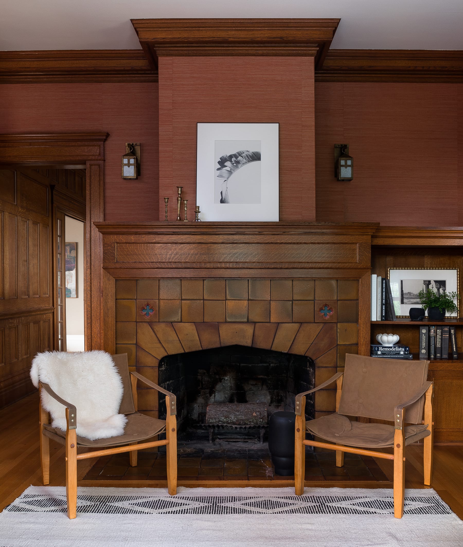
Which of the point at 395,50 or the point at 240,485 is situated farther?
the point at 395,50

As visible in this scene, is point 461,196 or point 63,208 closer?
point 461,196

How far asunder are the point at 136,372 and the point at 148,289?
0.58 meters

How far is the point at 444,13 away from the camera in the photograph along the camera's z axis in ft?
9.70

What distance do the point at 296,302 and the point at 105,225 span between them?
4.73 ft

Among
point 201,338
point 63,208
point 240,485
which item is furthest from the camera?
point 63,208

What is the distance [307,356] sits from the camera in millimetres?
3172

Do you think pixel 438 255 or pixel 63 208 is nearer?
pixel 438 255

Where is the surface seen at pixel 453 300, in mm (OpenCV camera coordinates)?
(1841, 224, 3639)

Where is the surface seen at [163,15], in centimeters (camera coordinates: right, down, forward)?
(-46, -177, 301)

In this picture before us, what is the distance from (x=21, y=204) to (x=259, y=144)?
2907 millimetres

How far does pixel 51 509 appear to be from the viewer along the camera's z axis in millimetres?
2309

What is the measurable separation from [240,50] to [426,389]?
2616mm

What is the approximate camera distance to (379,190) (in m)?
3.66

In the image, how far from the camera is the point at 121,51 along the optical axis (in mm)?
3439

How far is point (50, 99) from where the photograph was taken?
3.64 metres

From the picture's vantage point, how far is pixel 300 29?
3096mm

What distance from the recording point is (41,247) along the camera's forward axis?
5.24 metres

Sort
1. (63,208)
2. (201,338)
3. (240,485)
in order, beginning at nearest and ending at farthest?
(240,485) → (201,338) → (63,208)

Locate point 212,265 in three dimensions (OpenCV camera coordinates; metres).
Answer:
(-0.13, -0.06, 3.07)

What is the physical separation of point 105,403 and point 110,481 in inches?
17.7

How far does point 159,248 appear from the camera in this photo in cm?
307

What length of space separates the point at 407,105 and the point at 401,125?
181 millimetres
